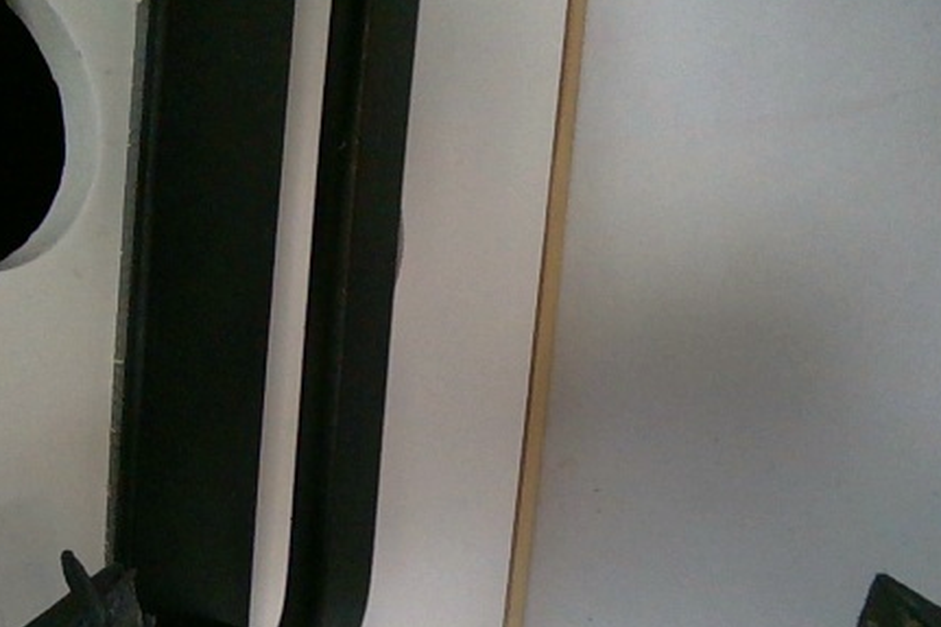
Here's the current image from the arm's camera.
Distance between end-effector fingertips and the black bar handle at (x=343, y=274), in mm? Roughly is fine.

roughly 50 mm

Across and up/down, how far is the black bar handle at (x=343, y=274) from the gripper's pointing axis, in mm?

19 mm to the left; 26 mm up

